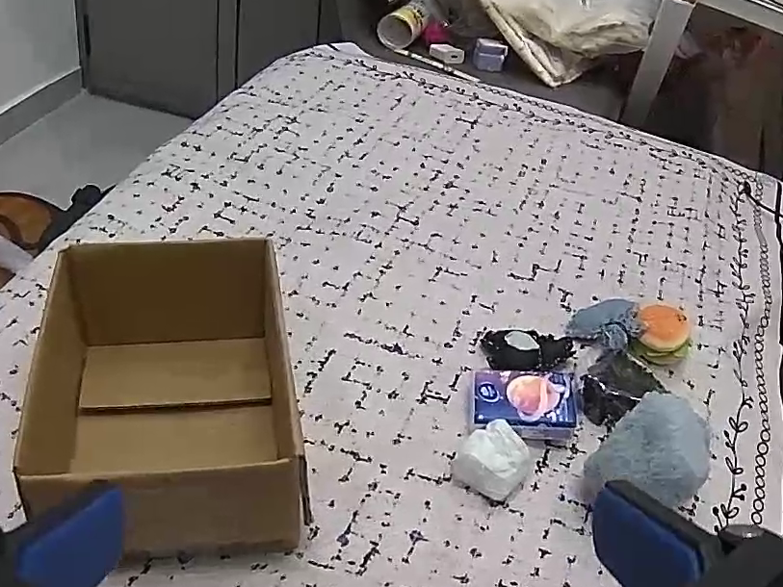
The answer for where the blue tissue pack is vertically in the image relative to the patterned bed cover at pixel [430, 210] is down.
If the blue tissue pack were picked up and set down at the cardboard box at pixel [158, 384], it would have traveled across the image to the left.
The way the patterned bed cover at pixel [430, 210] must go, vertically in the frame, to land at the cardboard box at pixel [158, 384] is down.
Carrying the patterned bed cover at pixel [430, 210] to the cardboard box at pixel [158, 384] means a horizontal move to the left in the frame.
